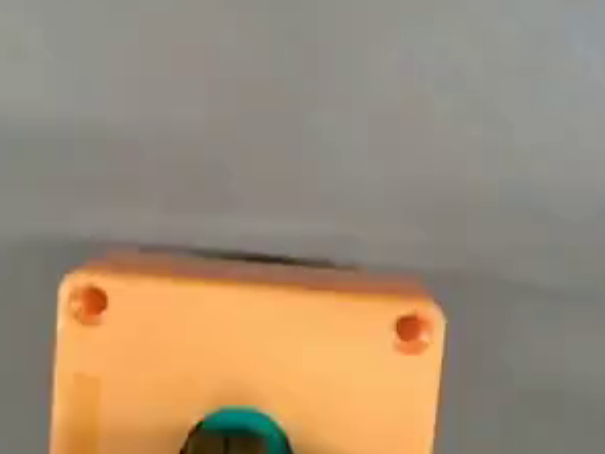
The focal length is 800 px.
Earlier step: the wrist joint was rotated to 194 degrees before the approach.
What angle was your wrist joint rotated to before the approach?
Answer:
194 degrees
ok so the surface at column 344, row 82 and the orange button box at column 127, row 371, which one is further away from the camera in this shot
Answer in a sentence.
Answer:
Between the surface at column 344, row 82 and the orange button box at column 127, row 371, the object deeper in the scene is the surface at column 344, row 82.
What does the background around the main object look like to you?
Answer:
A plain, blurry grey surface.
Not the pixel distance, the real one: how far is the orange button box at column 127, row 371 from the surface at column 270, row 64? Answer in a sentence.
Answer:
The distance separating the orange button box at column 127, row 371 and the surface at column 270, row 64 is roughly 3.9 inches.
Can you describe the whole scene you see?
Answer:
An orange box with rounded corners sits at the bottom of the view, partly cut off by the lower edge. It has a hole near each visible corner and a round teal and dark part in the middle. The rest of the view is a blurry grey background.
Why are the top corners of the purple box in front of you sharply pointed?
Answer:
The box is orange, not purple, and its top corners are rounded.
